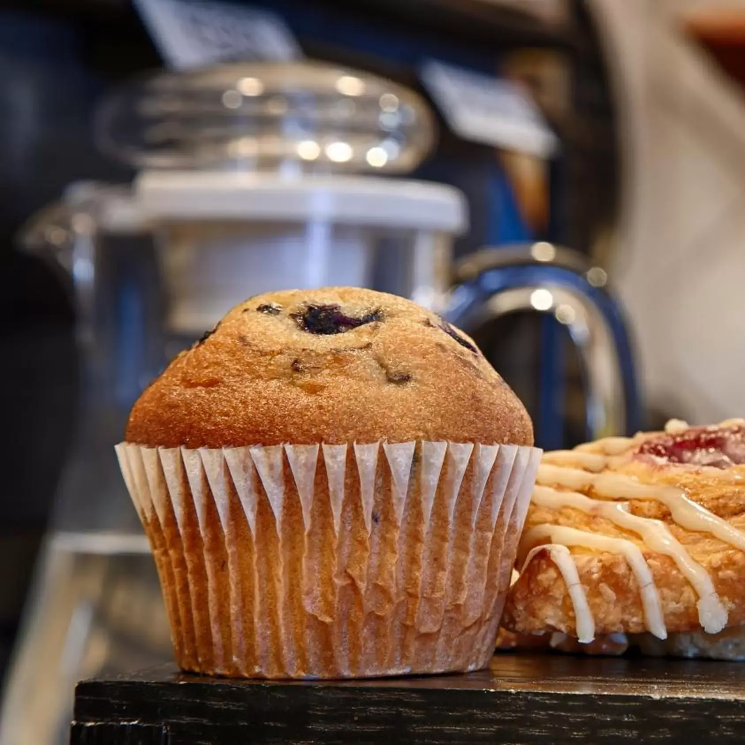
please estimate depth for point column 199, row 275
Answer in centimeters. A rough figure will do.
about 72 cm

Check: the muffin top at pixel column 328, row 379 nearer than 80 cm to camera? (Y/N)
Y

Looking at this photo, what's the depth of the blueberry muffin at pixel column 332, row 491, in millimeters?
about 532 mm

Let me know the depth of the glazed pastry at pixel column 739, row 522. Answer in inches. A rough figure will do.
about 22 in

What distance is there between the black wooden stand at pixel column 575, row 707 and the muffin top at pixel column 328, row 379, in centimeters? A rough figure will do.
about 9 cm

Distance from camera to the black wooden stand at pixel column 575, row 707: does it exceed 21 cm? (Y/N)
Y

